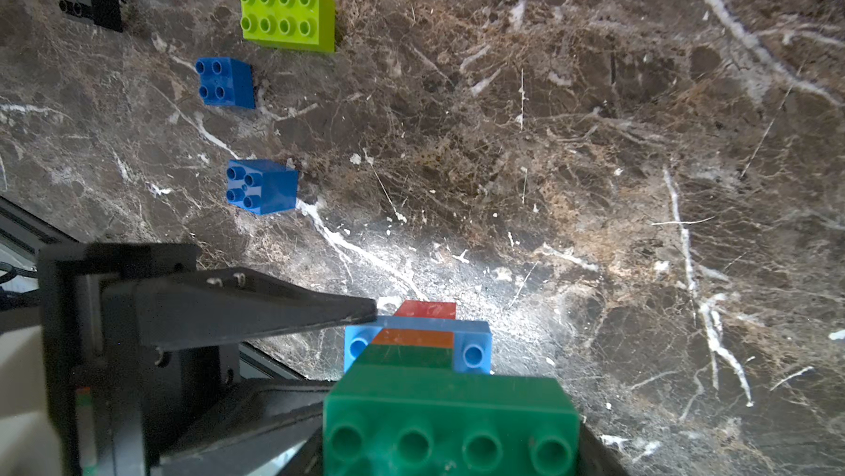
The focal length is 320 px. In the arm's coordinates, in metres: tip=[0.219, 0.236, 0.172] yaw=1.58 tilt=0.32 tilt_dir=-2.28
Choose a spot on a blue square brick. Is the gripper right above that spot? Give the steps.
Blue square brick: pixel (227, 85)
Where the gripper would land: (452, 438)
Offset right in the picture ≈ -0.218 m
Offset up in the picture ≈ 0.131 m
Picture right, in the arm's axes = (cos(yaw), sin(yaw)) = (cos(1.58), sin(1.58)) = (-0.009, 1.000)
Picture up, in the arm's axes = (-sin(yaw), cos(yaw)) = (-1.000, -0.009)
Move = offset right × picture right + offset up × picture up = -0.218 × (-0.009, 1.000) + 0.131 × (-1.000, -0.009) = (-0.129, -0.219) m
New position = tip + move = (0.219, 0.236) + (-0.129, -0.219) = (0.090, 0.017) m
Length of the move = √((-0.129)² + (-0.219)²) = 0.254 m
Lined up (within 0.02 m)? 0.254 ≥ 0.02, so no
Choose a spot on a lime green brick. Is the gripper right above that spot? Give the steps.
Lime green brick: pixel (287, 14)
Where the gripper would land: (452, 438)
Offset right in the picture ≈ -0.156 m
Offset up in the picture ≈ 0.169 m
Picture right, in the arm's axes = (cos(yaw), sin(yaw)) = (cos(1.58), sin(1.58)) = (-0.009, 1.000)
Picture up, in the arm's axes = (-sin(yaw), cos(yaw)) = (-1.000, -0.009)
Move = offset right × picture right + offset up × picture up = -0.156 × (-0.009, 1.000) + 0.169 × (-1.000, -0.009) = (-0.168, -0.158) m
New position = tip + move = (0.219, 0.236) + (-0.168, -0.158) = (0.051, 0.078) m
Length of the move = √((-0.168)² + (-0.158)²) = 0.231 m
Lined up (within 0.02 m)? 0.231 ≥ 0.02, so no
